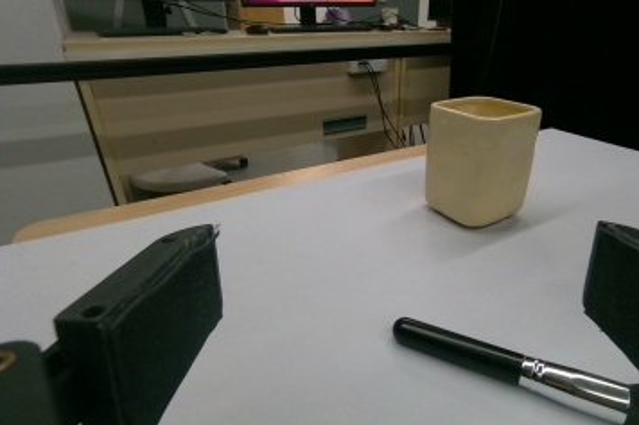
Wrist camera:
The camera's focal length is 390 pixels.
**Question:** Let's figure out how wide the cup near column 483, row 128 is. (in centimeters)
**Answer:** approx. 9.9 cm

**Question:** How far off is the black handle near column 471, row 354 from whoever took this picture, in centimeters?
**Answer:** approx. 22.8 cm

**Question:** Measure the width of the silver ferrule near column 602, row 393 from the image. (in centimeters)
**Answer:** approx. 1.8 cm

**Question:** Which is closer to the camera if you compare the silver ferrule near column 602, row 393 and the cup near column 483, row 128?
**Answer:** the silver ferrule

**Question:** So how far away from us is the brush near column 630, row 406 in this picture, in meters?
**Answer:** approx. 0.192 m

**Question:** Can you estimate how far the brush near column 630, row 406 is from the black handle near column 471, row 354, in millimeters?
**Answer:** approx. 79 mm

